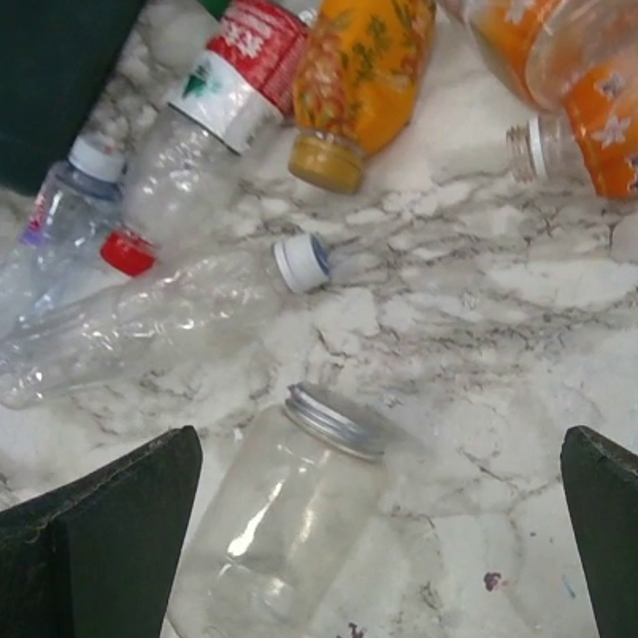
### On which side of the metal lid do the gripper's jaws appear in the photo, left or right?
Right.

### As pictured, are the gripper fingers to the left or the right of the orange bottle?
Right.

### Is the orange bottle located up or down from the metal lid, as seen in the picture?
Up.

